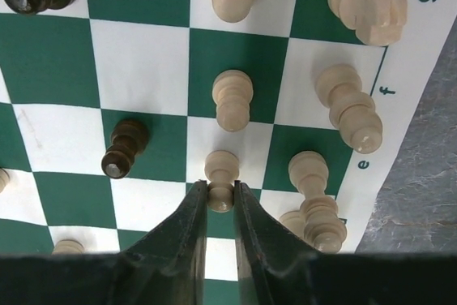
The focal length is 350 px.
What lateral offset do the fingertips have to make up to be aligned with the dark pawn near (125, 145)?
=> 3.7 cm left
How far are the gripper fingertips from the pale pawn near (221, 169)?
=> approx. 0.9 cm
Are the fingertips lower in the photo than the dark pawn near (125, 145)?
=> yes
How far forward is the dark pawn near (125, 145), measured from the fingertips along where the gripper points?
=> approx. 0.7 cm
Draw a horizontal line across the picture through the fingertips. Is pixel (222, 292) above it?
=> no
